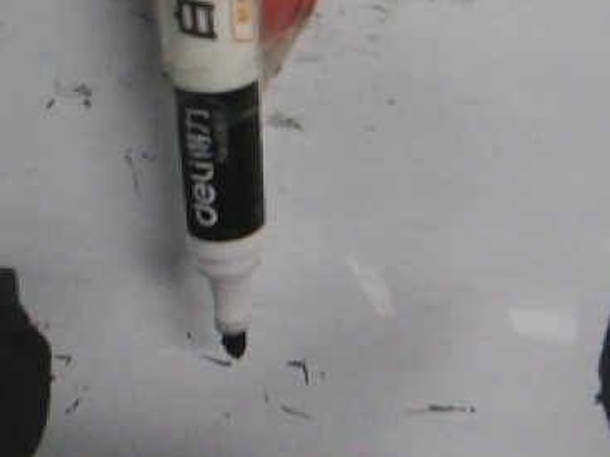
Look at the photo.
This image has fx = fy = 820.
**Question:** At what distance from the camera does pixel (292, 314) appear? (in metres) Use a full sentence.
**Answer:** The distance between the lens and pixel (292, 314) is 0.18 m.

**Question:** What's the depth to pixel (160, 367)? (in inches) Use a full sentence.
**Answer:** Relative to the camera, pixel (160, 367) sits at a depth of 8 in.

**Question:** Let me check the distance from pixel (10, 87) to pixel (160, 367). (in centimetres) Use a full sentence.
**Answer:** The direct distance between pixel (10, 87) and pixel (160, 367) works out to 7 cm.

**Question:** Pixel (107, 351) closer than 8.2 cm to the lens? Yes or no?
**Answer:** No

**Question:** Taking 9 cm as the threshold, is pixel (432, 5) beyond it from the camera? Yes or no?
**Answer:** Yes

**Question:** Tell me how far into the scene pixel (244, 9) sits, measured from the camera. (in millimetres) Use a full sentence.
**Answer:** From where the picture was taken, pixel (244, 9) is about 120 mm away.

